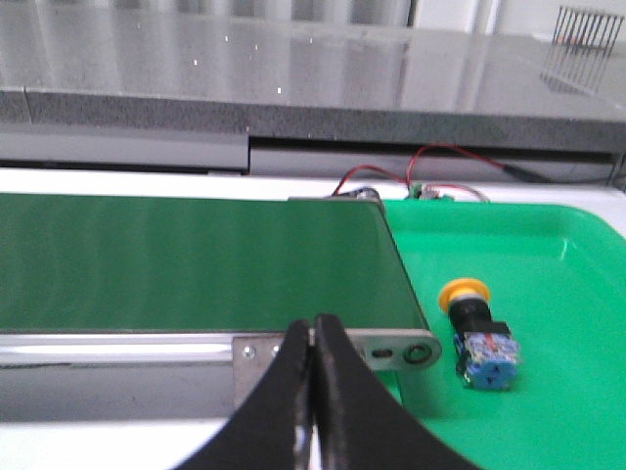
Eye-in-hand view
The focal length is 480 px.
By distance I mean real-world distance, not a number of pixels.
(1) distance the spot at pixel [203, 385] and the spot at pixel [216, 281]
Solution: 5.9 cm
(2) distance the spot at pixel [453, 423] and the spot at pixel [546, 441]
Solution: 5.4 cm
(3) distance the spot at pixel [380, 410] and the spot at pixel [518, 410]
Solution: 27.3 cm
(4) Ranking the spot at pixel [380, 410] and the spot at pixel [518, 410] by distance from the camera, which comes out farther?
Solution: The spot at pixel [518, 410]
